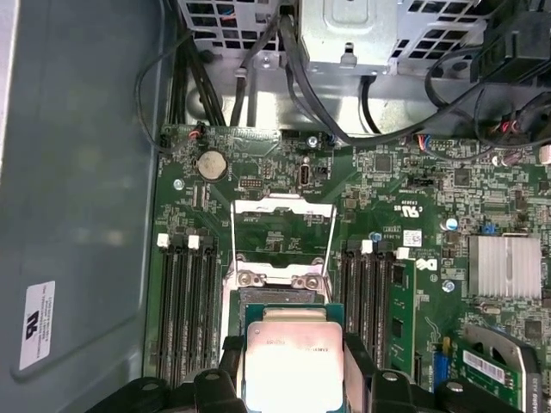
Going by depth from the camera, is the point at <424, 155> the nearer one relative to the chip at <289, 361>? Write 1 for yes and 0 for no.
0
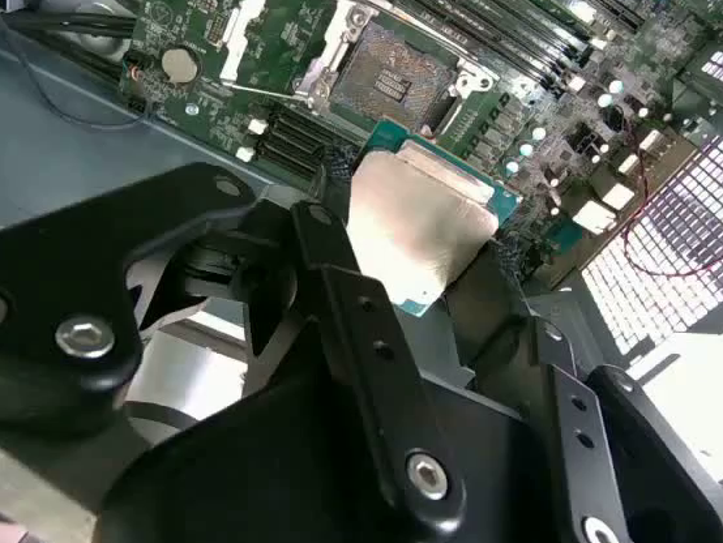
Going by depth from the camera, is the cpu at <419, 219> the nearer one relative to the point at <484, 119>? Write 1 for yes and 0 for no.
1
